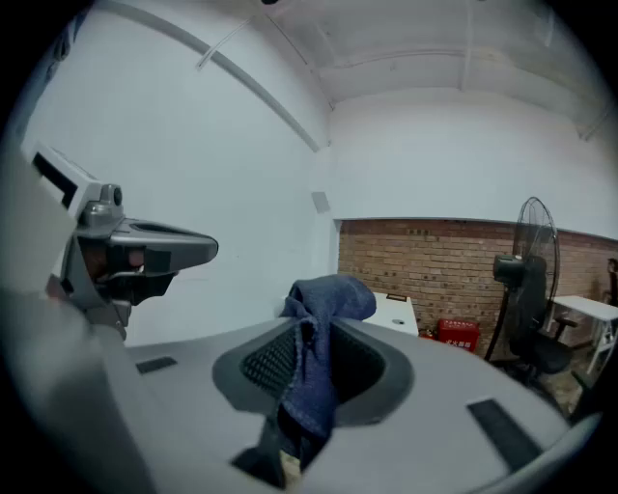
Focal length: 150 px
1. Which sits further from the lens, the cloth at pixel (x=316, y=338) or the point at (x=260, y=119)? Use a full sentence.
In this photo, of the point at (x=260, y=119) and the cloth at pixel (x=316, y=338), the more distant one is the point at (x=260, y=119).
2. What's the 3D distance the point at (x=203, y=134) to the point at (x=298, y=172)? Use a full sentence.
The point at (x=203, y=134) and the point at (x=298, y=172) are 79.9 centimeters apart.
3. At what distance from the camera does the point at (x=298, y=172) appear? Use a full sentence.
The range from the camera to the point at (x=298, y=172) is 118.4 centimeters.
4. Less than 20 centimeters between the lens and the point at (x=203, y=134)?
no
